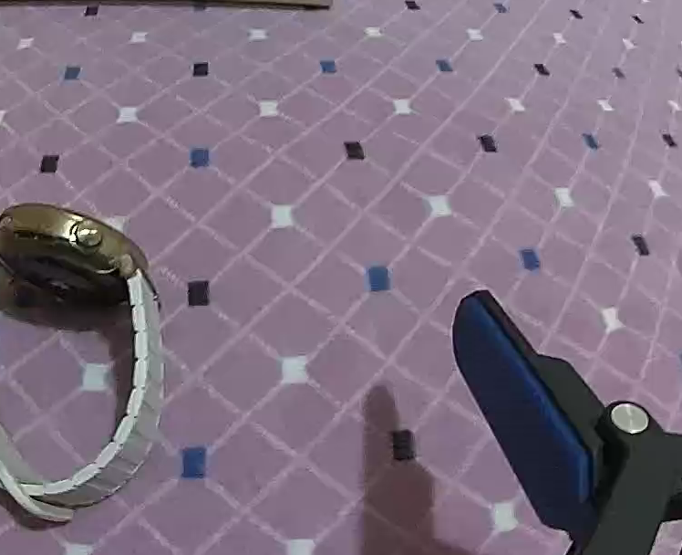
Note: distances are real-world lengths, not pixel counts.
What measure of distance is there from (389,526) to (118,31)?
221 mm

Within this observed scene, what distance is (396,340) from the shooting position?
16.2 centimetres

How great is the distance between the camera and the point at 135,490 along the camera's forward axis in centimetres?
12.9

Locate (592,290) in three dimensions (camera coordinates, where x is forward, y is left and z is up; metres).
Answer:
(0.181, -0.087, -0.009)

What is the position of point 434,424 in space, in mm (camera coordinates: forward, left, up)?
(151, -27, -41)

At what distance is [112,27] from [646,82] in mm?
272

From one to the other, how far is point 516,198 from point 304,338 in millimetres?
94

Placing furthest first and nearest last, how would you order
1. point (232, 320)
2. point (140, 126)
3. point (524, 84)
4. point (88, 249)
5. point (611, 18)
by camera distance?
1. point (611, 18)
2. point (524, 84)
3. point (140, 126)
4. point (232, 320)
5. point (88, 249)

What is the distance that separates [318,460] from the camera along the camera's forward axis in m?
0.141

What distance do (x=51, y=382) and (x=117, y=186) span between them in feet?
0.231

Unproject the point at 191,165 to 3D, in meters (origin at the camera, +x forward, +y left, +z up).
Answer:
(0.183, 0.051, 0.037)

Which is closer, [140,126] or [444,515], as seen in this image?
[444,515]

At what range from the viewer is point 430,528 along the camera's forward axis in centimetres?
13.6

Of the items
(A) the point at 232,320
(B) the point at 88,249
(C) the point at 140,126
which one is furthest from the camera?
(C) the point at 140,126

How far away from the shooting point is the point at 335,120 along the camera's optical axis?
0.673ft

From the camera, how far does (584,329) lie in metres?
0.173

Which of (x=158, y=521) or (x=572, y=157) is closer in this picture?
(x=158, y=521)

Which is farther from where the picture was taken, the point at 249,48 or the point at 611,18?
the point at 611,18

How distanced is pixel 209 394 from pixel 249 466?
0.074 feet

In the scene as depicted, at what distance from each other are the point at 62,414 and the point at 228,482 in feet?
0.155

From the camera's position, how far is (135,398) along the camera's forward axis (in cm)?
11.6

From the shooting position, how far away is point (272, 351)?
154mm

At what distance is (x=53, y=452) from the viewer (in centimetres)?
12.9
